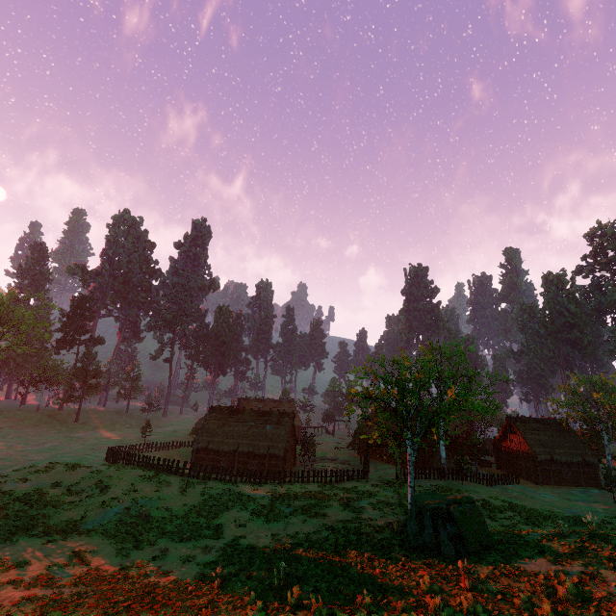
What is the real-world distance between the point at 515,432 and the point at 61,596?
50945mm

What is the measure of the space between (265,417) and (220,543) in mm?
25406

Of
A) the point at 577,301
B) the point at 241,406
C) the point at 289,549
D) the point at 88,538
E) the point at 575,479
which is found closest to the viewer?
the point at 289,549

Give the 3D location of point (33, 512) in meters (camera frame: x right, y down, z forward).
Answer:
(-18.22, 13.56, 20.42)

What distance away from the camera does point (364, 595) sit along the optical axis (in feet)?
32.2

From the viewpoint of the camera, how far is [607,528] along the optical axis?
22.2 meters

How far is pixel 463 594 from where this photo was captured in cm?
916

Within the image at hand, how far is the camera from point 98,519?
2019cm

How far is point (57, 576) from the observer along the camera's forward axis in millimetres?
13867

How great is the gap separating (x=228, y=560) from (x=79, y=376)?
60836 mm

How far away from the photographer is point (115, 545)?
1762 cm

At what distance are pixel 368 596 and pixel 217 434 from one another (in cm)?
3505

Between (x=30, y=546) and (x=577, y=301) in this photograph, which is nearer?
(x=30, y=546)

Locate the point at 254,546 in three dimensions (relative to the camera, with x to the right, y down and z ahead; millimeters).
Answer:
(-2948, 13148, 17000)

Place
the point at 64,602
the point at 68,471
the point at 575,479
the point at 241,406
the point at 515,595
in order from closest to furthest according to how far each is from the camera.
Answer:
the point at 515,595 < the point at 64,602 < the point at 68,471 < the point at 575,479 < the point at 241,406

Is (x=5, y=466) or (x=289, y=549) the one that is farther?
(x=5, y=466)

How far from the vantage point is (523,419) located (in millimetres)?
44250

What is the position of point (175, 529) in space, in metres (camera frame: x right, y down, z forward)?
(-8.55, 14.33, 19.89)

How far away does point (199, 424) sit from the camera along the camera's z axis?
5147cm

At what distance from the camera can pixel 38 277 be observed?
79.9 m

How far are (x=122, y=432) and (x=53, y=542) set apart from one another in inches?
1840

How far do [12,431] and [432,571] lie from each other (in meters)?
66.2
